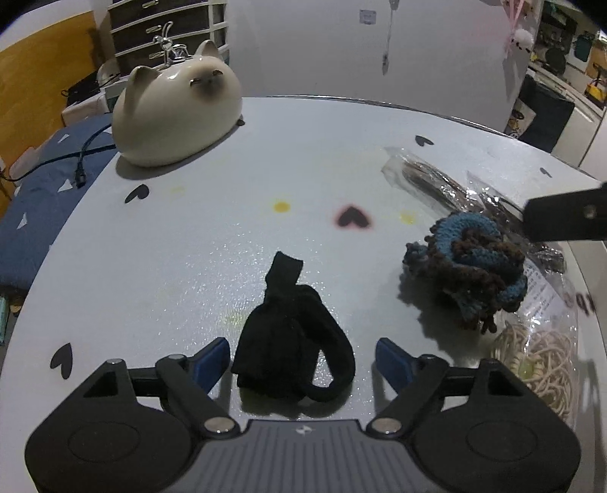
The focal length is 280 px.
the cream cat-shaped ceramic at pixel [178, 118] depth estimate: 24.0 cm.
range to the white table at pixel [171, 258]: 20.8 cm.
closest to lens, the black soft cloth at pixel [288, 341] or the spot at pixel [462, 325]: The black soft cloth at pixel [288, 341].
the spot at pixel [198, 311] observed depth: 18.4 cm.
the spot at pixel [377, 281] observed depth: 20.1 cm.
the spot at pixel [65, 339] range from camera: 16.4 cm.
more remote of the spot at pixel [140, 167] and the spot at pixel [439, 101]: The spot at pixel [439, 101].
